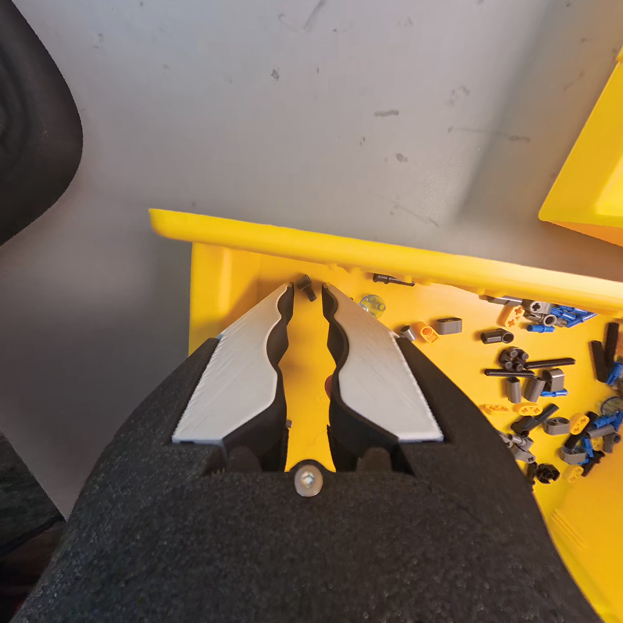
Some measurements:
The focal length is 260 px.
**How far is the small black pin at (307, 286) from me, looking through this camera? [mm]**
149 millimetres

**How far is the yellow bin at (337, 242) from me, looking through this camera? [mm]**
52 millimetres

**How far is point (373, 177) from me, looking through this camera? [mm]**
140 millimetres

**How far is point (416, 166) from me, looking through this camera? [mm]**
139 millimetres

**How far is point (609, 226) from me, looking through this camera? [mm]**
96 millimetres

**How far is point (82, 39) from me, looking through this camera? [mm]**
121 millimetres

